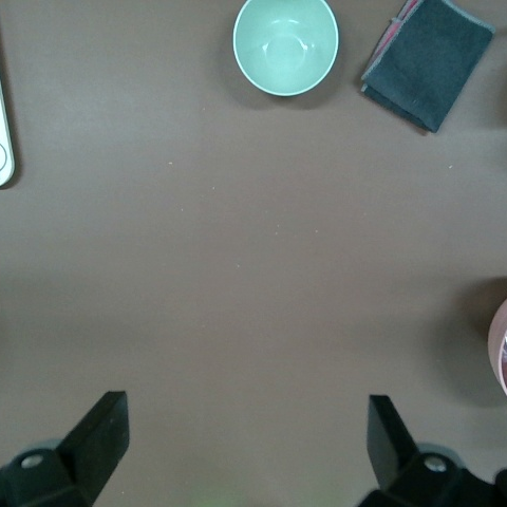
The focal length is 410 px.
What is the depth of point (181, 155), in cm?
54.2
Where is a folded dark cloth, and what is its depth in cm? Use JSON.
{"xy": [428, 58], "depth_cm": 50.2}
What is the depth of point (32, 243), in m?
0.567
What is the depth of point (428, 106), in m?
0.512
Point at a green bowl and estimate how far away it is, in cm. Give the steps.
Pixel: (285, 45)
Opposite edges: (233, 48), (337, 48)
Size in the image = 337 - 233 = 104 px
Physical size: about 12.3 cm
Distance = focal length * physical size / size in the image = 410 * 12.3 / 104 = 48.5 cm
